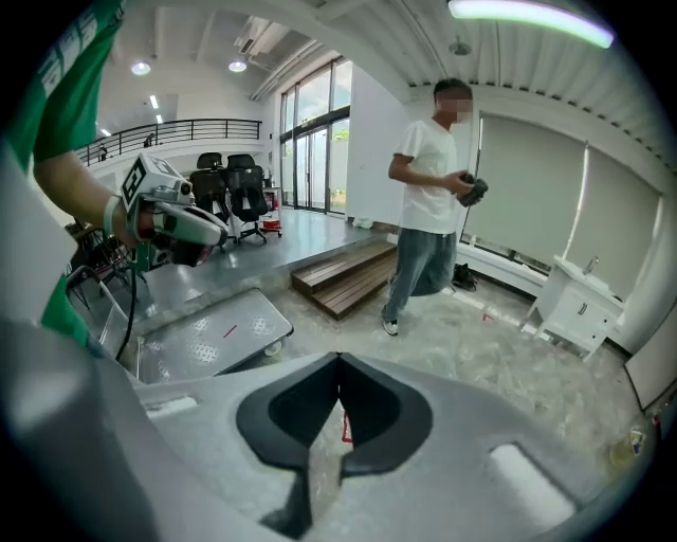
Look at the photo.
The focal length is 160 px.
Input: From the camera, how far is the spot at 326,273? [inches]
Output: 63 in
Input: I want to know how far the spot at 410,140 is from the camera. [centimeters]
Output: 63 cm
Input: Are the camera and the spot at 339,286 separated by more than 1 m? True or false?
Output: true
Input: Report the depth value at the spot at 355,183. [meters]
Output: 3.10 m
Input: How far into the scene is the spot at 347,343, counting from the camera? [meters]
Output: 1.11 m
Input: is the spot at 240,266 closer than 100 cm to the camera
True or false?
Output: false
